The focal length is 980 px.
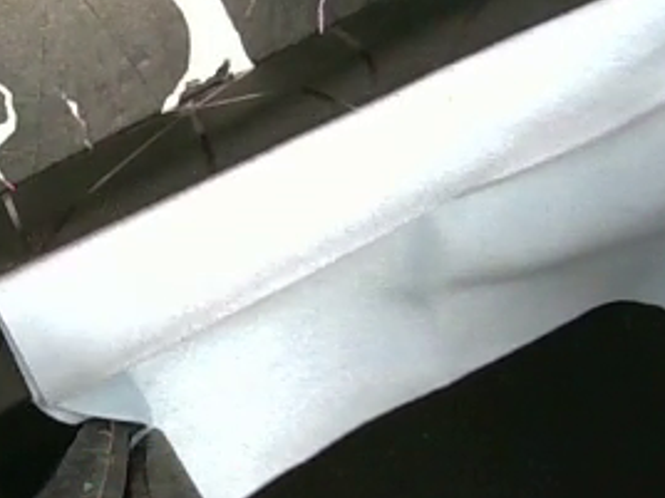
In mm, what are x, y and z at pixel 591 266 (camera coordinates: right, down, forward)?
(41, 3, 167)

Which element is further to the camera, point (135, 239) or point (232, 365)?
point (232, 365)

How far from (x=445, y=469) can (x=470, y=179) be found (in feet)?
0.17

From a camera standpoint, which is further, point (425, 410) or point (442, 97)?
point (425, 410)

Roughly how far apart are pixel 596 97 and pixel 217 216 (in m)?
0.06

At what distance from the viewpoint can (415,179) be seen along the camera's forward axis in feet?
0.46

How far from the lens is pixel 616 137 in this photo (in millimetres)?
157

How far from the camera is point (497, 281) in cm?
16.2

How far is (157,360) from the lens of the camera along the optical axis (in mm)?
139

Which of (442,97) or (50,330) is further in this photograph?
(442,97)

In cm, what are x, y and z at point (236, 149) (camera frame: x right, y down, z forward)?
(-1.3, -1.3, 12.9)

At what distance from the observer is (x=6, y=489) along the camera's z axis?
0.12 meters

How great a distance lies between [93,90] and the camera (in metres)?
0.15

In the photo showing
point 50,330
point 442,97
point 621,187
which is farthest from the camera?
point 621,187

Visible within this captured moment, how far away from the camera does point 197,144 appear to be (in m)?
0.13

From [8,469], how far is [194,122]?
0.177 ft

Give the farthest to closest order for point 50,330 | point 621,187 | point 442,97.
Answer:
point 621,187 → point 442,97 → point 50,330

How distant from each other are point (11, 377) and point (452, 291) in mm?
73

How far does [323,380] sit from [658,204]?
5.9 cm

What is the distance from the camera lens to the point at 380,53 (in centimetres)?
14.1

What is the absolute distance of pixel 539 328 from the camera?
17.2 centimetres

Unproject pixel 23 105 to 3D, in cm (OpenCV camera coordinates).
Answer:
(-4.7, -2.2, 14.4)
